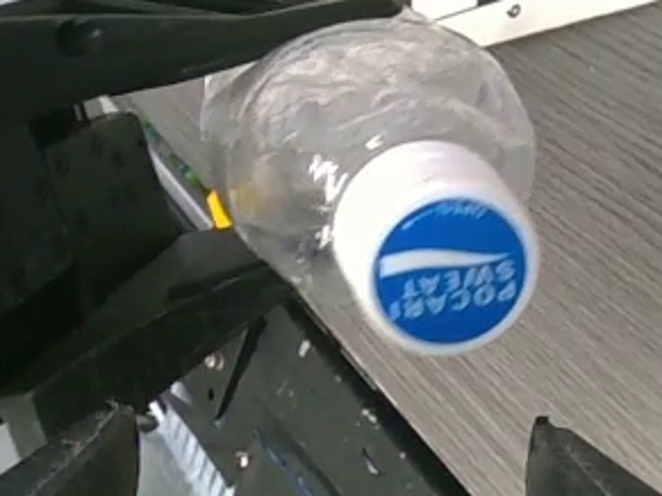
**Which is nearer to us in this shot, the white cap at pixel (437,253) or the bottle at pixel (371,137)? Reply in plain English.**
The white cap, I think.

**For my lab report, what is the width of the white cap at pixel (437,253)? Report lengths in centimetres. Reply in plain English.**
Somewhere near 2.9 cm.

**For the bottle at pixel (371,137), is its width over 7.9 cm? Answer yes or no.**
No

